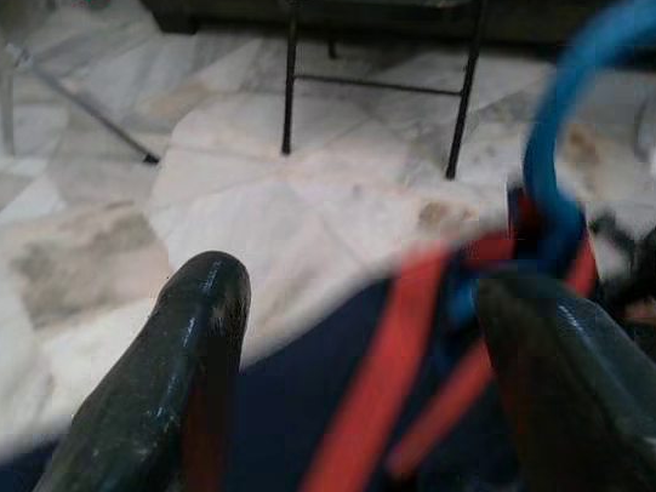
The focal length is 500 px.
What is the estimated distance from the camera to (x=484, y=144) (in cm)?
119.2

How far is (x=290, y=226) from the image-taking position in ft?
3.506

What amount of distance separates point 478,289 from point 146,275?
1002 millimetres

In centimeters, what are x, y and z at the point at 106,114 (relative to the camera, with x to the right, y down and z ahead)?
(-60.9, -36.0, 134.8)

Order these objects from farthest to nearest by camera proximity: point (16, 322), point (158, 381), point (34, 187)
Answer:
point (34, 187) → point (16, 322) → point (158, 381)

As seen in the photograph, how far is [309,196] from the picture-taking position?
1.115m

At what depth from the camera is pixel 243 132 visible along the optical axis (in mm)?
1257

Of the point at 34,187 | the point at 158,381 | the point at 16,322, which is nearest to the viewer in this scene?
the point at 158,381

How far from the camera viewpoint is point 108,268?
40.71 inches

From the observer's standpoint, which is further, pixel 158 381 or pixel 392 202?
pixel 392 202

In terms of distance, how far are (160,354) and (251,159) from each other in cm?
116.7

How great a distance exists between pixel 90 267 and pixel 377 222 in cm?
62.1

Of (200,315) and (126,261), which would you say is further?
(126,261)

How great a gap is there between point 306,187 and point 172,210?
30.8 cm

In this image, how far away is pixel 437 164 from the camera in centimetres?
115.8

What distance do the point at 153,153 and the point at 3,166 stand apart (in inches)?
15.57

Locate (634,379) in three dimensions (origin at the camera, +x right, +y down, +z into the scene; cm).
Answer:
(3.9, 1.7, 6.1)

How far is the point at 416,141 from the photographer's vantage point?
1.203 m

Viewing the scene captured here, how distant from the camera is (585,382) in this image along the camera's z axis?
6.4 cm

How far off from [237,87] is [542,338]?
1.402 m

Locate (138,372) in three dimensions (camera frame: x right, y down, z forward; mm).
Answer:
(-24, 16, 61)

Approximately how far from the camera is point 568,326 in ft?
0.234

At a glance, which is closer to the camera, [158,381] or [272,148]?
[158,381]
